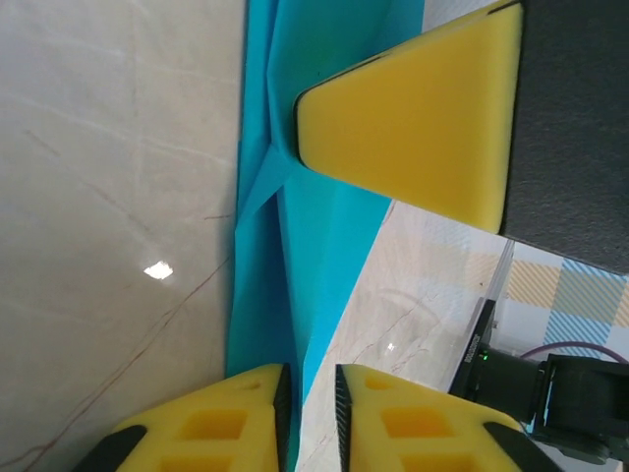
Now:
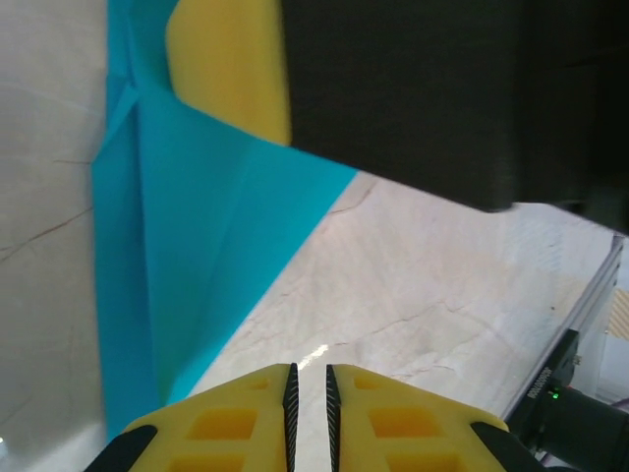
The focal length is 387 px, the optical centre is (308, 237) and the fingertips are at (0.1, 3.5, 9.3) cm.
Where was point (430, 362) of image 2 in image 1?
[416, 347]
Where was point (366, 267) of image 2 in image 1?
[387, 274]
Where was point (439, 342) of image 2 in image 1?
[422, 329]
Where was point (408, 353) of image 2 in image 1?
[405, 343]
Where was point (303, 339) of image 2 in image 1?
[349, 348]
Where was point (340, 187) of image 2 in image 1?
[384, 212]
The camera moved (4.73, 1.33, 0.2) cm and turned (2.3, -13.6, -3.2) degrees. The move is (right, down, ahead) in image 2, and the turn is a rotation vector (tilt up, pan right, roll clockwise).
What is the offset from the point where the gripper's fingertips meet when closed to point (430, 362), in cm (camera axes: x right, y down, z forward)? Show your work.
Match in image 1: (416, 347)
Lens distortion: small
With the camera's turn undone = (416, 347) rotated by (-2.3, 13.6, 3.2) degrees = (519, 386)
Parallax in x = 519 − 430 = 89 px
Pixels from centre = 519 − 308 = 211 px
Depth = (focal length × move right − pixels from centre × move ahead) ÷ parallax = (387 × 4.73 − 211 × 0.2) ÷ 89 = (1830.51 − 42.2) ÷ 89 = 1788.31 ÷ 89 = 20.1 cm
Right of the camera = (x − centre x) × depth ÷ focal length = (430 − 308) × 20.1 ÷ 387 = 6.3 cm
Down from the camera = (y − centre y) × depth ÷ focal length = (362 − 237) × 20.1 ÷ 387 = 6.5 cm
From the fingertips = (right, down, depth) − fingertips = (6.3, 6.5, 20.1) − (0.1, 3.5, 9.3) = (6.2, 3.0, 10.8) cm
Between the fingers? no
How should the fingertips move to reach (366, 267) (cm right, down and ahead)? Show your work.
Match in image 1: (387, 274)
Lens distortion: small
With the camera's turn undone = (387, 274) rotated by (-2.3, 13.6, 3.2) degrees = (487, 301)
Parallax in x = 487 − 366 = 121 px
Pixels from centre = 487 − 308 = 179 px
Depth = (focal length × move right − pixels from centre × move ahead) ÷ parallax = (387 × 4.73 − 179 × 0.2) ÷ 121 = (1830.51 − 35.8) ÷ 121 = 1794.71 ÷ 121 = 14.8 cm
Right of the camera = (x − centre x) × depth ÷ focal length = (366 − 308) × 14.8 ÷ 387 = 2.2 cm
Down from the camera = (y − centre y) × depth ÷ focal length = (267 − 237) × 14.8 ÷ 387 = 1.1 cm
From the fingertips = (right, down, depth) − fingertips = (2.2, 1.1, 14.8) − (0.1, 3.5, 9.3) = (2.1, -2.4, 5.5) cm
Between the fingers? no
